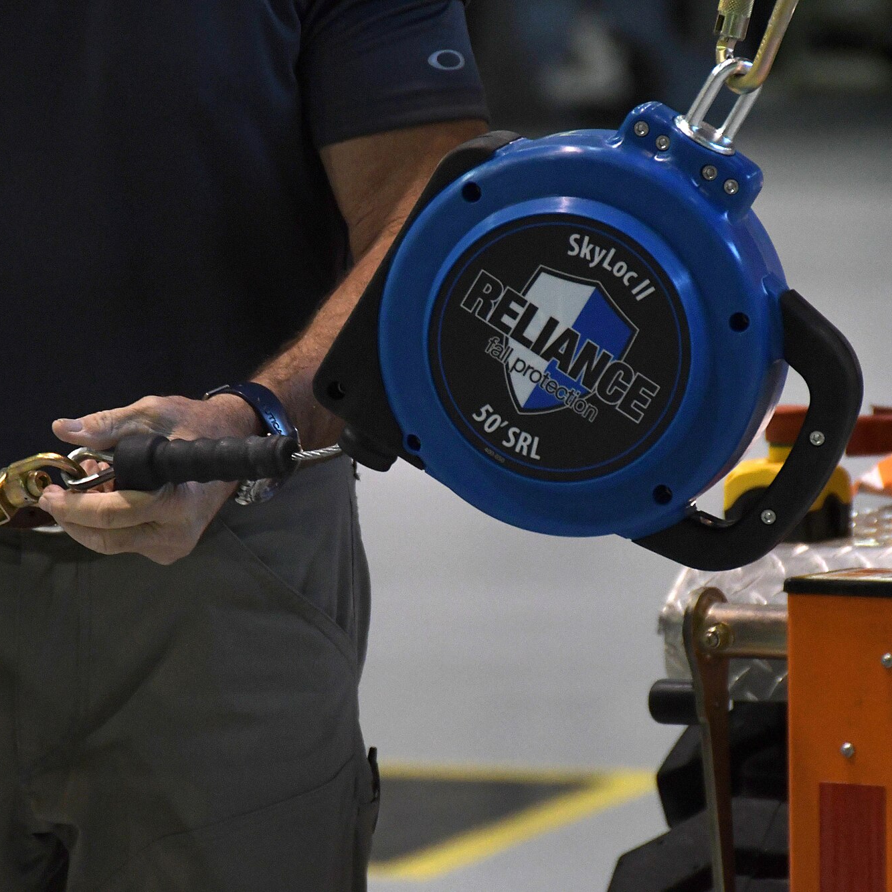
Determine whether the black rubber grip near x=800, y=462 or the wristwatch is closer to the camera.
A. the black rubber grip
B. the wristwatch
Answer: A
